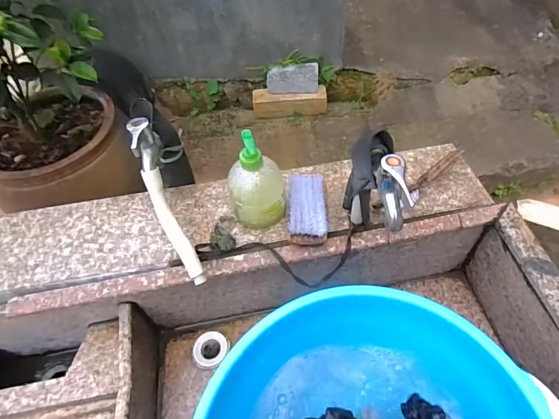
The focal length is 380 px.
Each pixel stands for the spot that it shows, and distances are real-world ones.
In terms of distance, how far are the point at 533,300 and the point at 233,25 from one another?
114.6 centimetres

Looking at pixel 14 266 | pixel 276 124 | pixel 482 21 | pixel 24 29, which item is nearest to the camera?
pixel 14 266

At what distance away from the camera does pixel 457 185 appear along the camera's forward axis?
63.8cm

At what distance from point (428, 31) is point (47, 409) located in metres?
1.763

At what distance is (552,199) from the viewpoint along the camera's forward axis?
130.6cm

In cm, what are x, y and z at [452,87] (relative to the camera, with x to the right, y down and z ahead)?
(65.9, -46.5, 140.6)

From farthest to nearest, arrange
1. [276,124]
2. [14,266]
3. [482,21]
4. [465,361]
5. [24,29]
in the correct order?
[482,21], [276,124], [24,29], [14,266], [465,361]

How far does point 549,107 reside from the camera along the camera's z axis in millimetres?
1390

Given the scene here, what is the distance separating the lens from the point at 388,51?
4.860 feet

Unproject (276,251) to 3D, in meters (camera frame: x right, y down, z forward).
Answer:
(-0.004, 0.065, 0.581)

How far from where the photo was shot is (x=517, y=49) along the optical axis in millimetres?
1494

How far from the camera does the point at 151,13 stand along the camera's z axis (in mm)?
1206

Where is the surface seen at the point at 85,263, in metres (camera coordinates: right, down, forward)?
(-0.295, 0.082, 0.600)

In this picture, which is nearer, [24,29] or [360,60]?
[24,29]

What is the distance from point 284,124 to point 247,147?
36.91 inches

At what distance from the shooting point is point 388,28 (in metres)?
1.567

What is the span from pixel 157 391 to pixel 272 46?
1.108m

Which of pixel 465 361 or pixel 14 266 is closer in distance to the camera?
pixel 465 361

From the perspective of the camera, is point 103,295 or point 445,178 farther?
point 445,178

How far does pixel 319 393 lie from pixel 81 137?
85.7 cm

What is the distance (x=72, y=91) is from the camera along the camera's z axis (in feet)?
2.723

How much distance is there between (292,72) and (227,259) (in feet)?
3.068

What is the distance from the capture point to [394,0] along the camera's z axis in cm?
173.3
